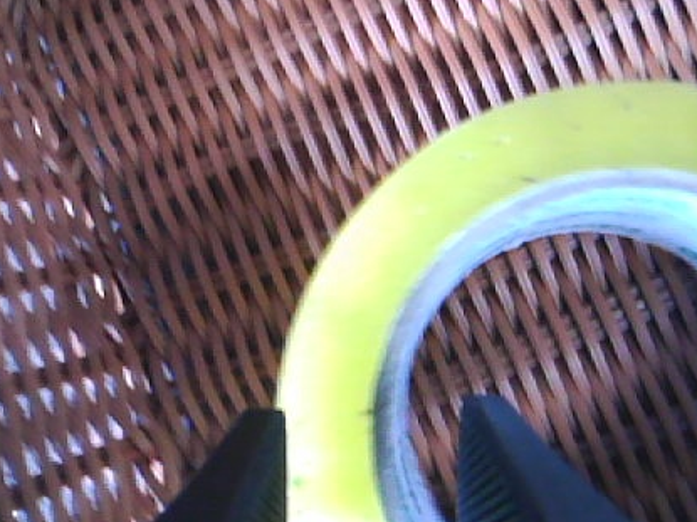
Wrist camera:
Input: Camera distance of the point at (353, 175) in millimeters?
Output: 200mm
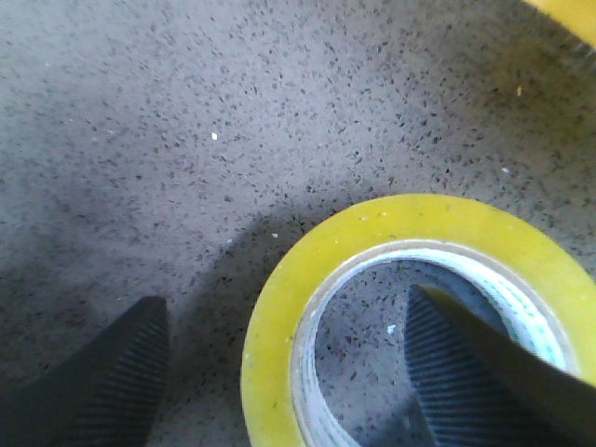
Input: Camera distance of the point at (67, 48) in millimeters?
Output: 254mm
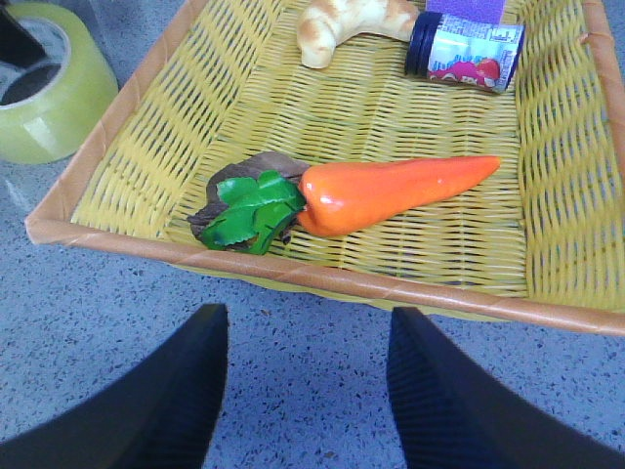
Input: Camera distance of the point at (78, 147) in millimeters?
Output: 360mm
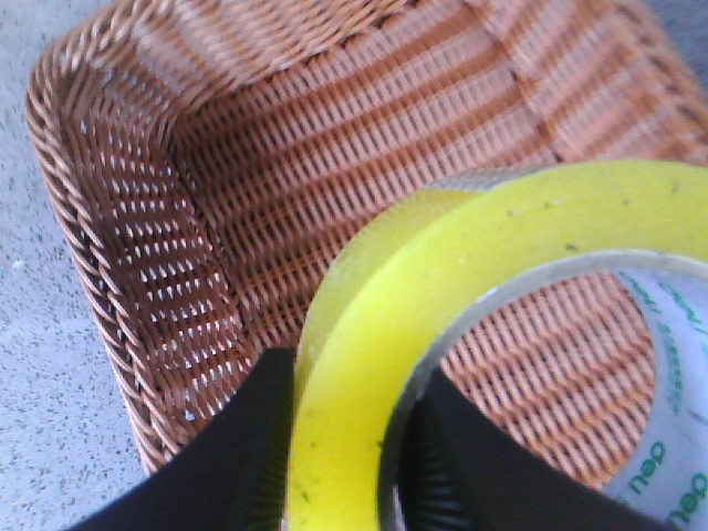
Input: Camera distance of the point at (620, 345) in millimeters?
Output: 250mm
